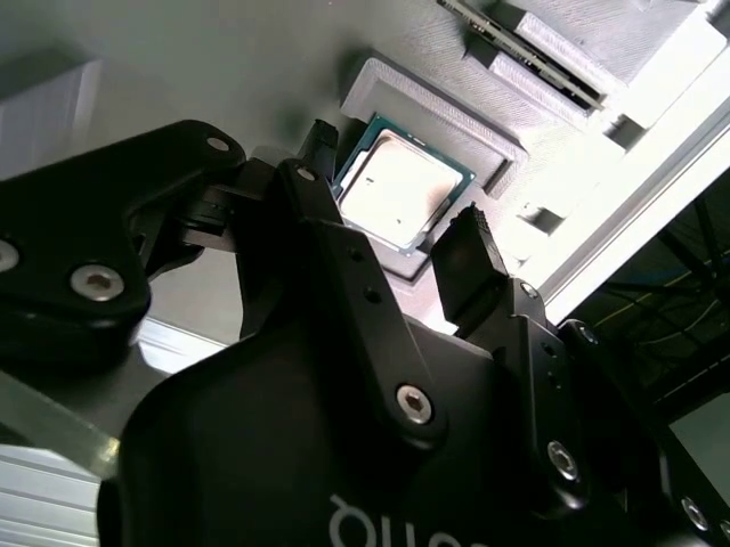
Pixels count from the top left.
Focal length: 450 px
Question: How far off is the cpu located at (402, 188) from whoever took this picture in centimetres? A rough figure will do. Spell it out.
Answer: fourteen centimetres

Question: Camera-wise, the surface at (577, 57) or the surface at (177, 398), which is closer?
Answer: the surface at (177, 398)

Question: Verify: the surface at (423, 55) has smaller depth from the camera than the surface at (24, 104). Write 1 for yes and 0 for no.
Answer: 0

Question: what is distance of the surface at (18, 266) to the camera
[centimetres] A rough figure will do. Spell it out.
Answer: six centimetres

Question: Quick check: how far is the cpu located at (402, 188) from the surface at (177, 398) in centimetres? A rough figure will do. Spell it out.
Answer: ten centimetres

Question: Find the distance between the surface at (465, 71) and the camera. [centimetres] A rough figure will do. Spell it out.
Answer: thirteen centimetres

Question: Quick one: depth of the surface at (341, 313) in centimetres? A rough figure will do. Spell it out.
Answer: eight centimetres

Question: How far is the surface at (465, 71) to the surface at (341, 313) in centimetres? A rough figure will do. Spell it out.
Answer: ten centimetres

